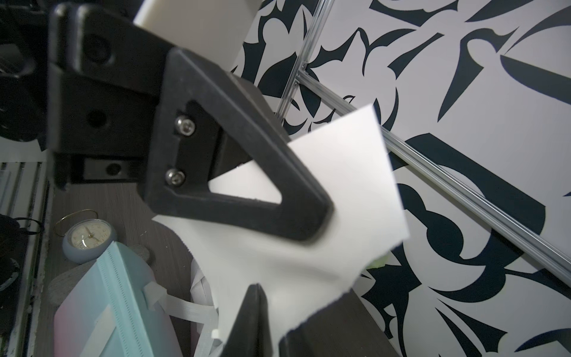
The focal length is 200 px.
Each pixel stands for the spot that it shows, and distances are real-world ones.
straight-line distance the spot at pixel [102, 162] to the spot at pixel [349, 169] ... 0.098 m
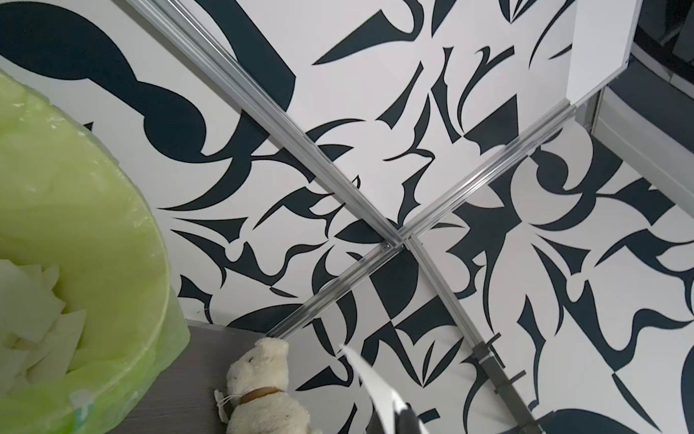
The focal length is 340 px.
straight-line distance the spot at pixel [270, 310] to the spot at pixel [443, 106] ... 0.618 m
